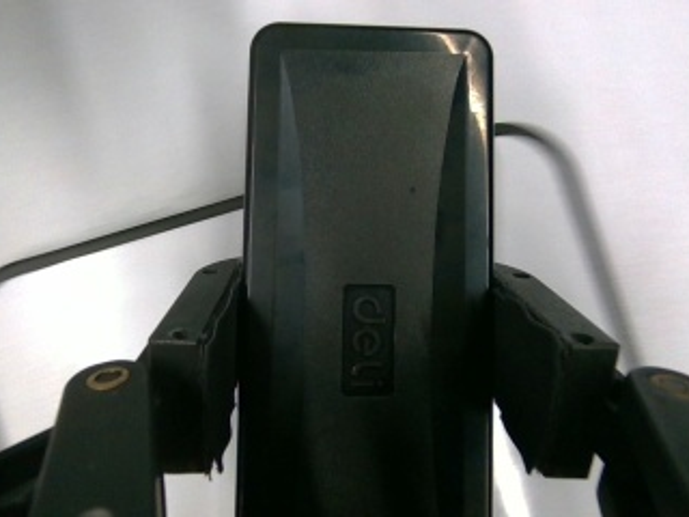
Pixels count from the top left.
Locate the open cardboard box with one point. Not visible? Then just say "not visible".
not visible
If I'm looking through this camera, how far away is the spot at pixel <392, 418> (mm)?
78mm.
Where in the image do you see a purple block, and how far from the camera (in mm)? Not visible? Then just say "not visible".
not visible
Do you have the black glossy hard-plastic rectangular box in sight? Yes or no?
Yes.
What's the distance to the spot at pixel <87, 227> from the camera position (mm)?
114mm.
